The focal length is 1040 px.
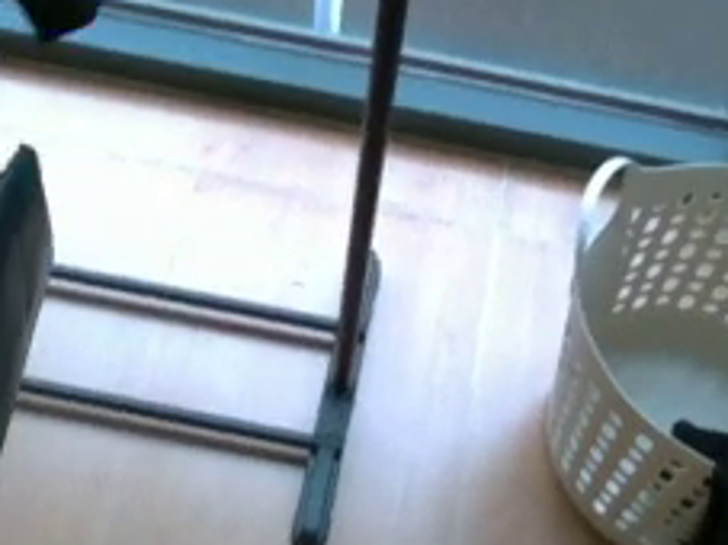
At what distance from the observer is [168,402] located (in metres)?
1.28

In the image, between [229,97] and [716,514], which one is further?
[229,97]

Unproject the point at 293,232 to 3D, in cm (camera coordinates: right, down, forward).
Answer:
(-9.8, -5.6, 142.2)

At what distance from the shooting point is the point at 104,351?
1312 mm

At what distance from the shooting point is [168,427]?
1.26 metres

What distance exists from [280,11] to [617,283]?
691 millimetres

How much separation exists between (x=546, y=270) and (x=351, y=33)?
0.49 m

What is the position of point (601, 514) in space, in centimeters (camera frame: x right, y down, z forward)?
(26.4, 26.9, 117.0)

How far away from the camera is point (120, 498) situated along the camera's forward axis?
3.967 ft

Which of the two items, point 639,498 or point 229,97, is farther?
point 229,97

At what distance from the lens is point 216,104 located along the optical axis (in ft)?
5.00

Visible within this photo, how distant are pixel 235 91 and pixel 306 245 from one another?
0.930ft

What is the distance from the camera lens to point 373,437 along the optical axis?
1.27 meters

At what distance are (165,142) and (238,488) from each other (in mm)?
526

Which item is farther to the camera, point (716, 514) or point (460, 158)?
point (460, 158)

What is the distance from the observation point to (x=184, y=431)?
126.3 cm

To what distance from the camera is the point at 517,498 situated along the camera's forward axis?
1242mm

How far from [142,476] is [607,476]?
533 millimetres

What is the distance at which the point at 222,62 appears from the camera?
153.8 centimetres

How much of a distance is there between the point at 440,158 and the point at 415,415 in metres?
0.41

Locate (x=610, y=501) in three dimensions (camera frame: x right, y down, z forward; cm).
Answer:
(26.8, 24.9, 114.0)
